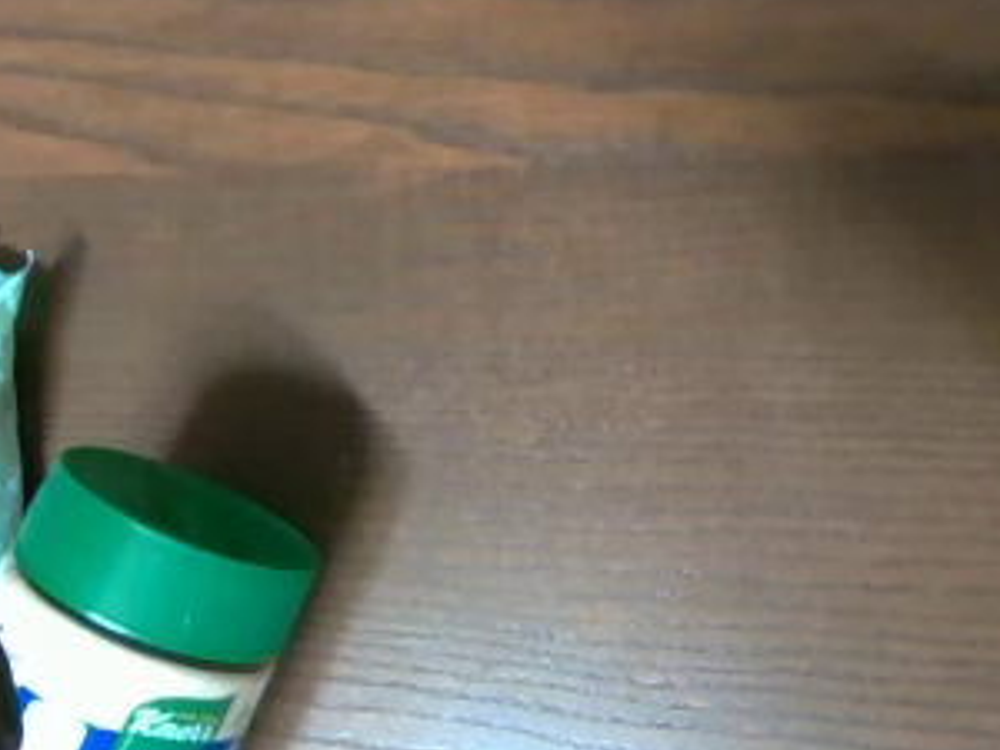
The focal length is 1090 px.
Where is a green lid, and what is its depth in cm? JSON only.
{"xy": [161, 555], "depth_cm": 22.6}
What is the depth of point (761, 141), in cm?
27.7
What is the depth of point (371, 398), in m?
0.287
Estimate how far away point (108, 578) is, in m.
0.224
